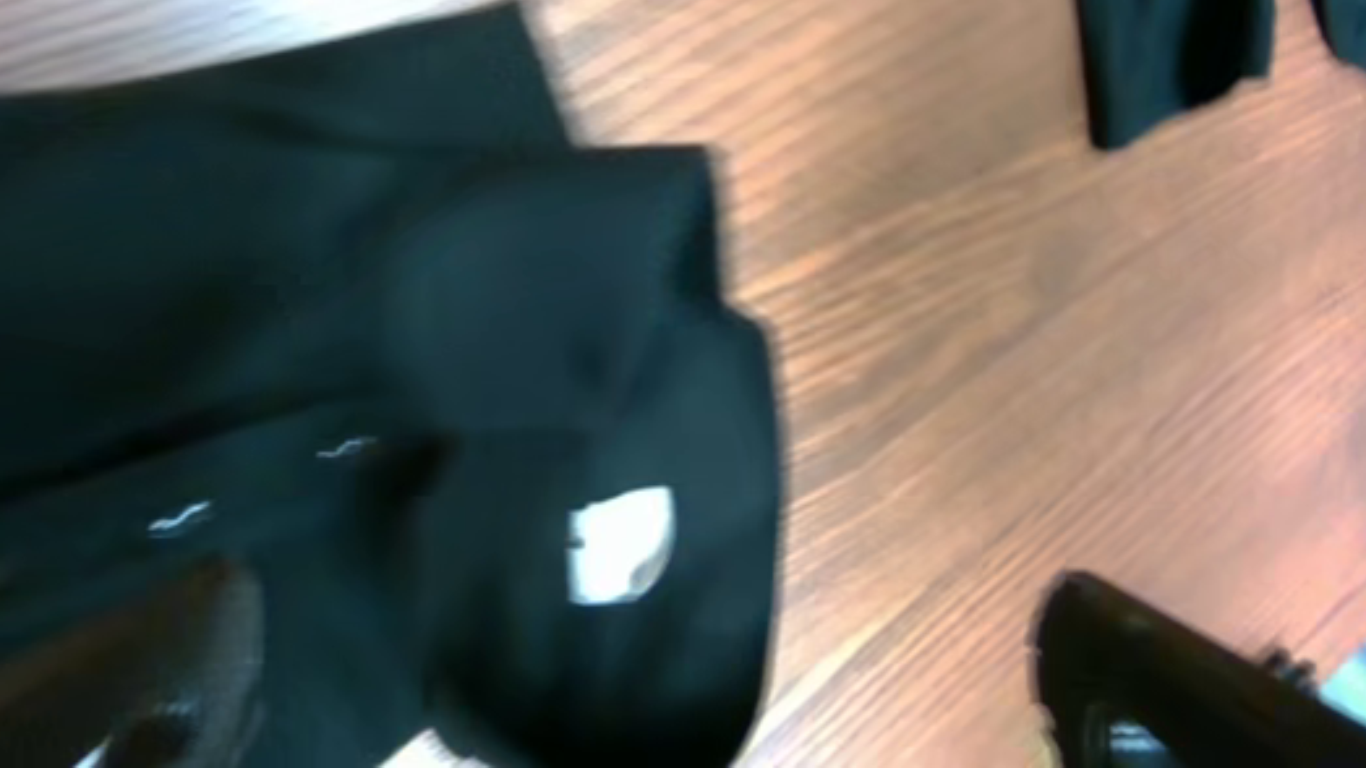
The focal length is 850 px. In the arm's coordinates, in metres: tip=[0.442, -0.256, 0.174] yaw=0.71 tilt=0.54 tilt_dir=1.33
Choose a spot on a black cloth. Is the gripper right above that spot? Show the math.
Black cloth: pixel (257, 312)
Where the gripper would land: (420, 365)
Gap right in the picture: about -0.036 m
Gap up in the picture: about 0.014 m
Picture right, in the arm's axes = (cos(yaw), sin(yaw)) = (cos(0.71), sin(0.71)) = (0.758, 0.652)
Picture up, in the arm's axes = (-sin(yaw), cos(yaw)) = (-0.652, 0.758)
Move = gap right * picture right + gap up * picture up = -0.036 * (0.758, 0.652) + 0.014 * (-0.652, 0.758) = (-0.036, -0.013) m
Goal = tip + move = (0.442, -0.256) + (-0.036, -0.013) = (0.406, -0.269) m
Distance to move = sqrt((-0.036)^2 + (-0.013)^2) = 0.038 m
Lined up (within 0.02 m)? 0.038 >= 0.02, so no
